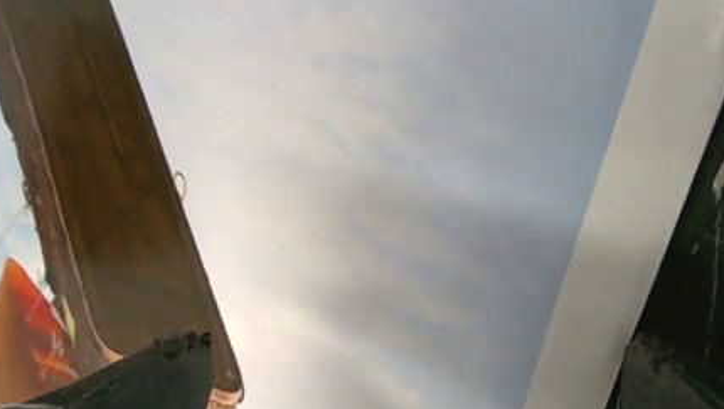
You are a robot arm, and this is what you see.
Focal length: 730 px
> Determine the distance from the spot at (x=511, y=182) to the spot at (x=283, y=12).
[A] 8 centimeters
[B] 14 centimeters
A
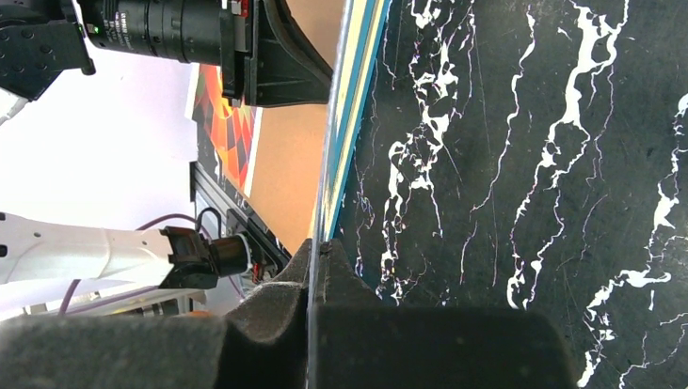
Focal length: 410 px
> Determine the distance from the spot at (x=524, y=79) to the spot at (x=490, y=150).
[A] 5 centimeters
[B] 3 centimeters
A
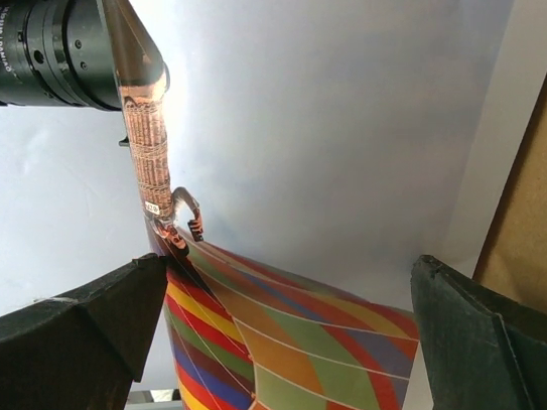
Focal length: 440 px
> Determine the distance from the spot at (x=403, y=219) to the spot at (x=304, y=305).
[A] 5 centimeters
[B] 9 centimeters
A
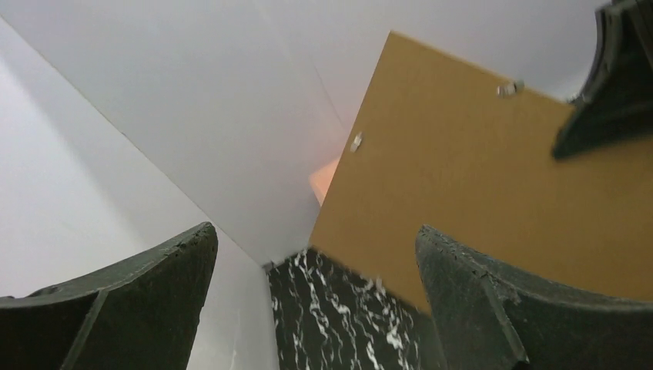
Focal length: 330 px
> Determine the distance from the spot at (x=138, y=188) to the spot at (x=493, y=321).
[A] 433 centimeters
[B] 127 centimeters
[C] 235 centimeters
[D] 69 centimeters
D
